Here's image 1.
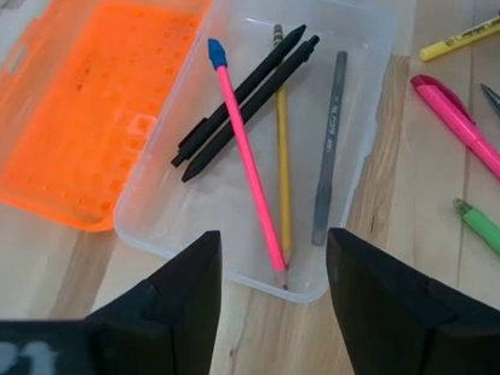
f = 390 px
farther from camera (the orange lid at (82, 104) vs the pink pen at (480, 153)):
the orange lid
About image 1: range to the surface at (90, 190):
279 mm
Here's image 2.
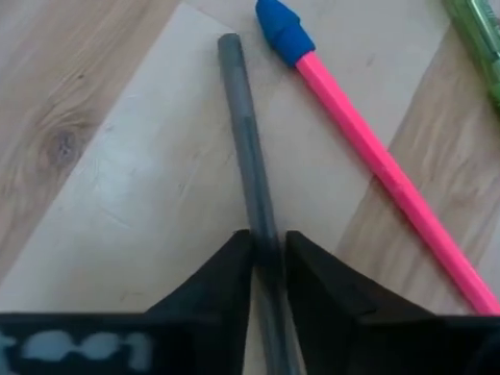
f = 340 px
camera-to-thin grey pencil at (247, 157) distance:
88 mm
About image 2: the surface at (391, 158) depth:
93 mm
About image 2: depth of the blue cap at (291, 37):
90 mm
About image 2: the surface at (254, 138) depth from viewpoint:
89 mm
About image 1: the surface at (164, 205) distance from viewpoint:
267 mm
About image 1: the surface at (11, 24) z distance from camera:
353 mm
